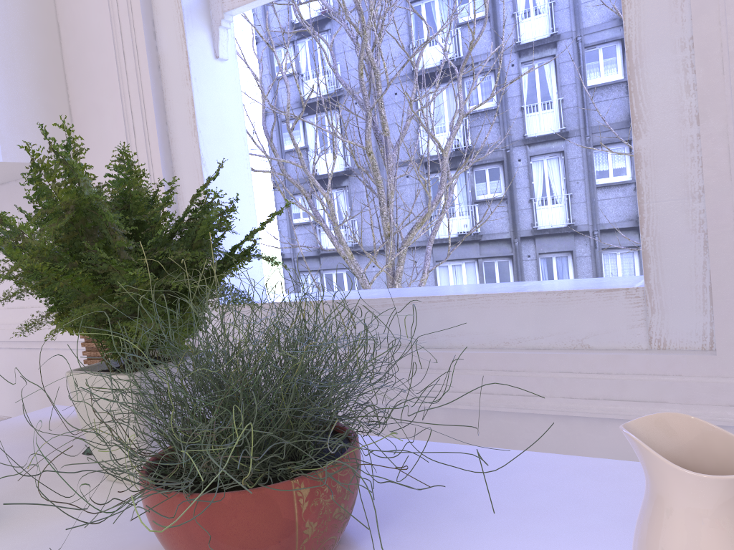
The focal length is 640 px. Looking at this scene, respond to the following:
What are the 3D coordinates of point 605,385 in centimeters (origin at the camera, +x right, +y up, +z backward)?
(41, -19, -110)

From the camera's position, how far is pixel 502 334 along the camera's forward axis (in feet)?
4.05

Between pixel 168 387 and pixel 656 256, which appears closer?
pixel 168 387

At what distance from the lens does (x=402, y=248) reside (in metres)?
3.10

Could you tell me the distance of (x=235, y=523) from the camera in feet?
1.91

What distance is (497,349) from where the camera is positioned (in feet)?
4.05

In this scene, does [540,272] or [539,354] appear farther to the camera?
[540,272]

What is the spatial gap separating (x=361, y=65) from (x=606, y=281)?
6.54 feet

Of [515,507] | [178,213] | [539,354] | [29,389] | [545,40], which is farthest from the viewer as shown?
[545,40]

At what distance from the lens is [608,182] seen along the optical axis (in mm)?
4225

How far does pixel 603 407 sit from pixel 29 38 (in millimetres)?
1714

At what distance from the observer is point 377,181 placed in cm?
319

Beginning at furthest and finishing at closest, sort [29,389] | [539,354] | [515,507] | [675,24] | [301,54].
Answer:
1. [301,54]
2. [29,389]
3. [539,354]
4. [675,24]
5. [515,507]

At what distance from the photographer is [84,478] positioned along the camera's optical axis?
0.98 metres

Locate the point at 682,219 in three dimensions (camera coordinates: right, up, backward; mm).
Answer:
(517, 91, -1042)

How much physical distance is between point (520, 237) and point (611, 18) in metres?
1.54

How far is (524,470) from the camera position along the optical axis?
0.83 m

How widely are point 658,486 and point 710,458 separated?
77 millimetres

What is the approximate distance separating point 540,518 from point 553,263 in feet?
13.0

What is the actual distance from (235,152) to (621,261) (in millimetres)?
3259

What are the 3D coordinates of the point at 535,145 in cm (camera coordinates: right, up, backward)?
(118, 91, -446)

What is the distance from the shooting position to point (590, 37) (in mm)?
4180

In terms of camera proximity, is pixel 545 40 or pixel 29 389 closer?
pixel 29 389
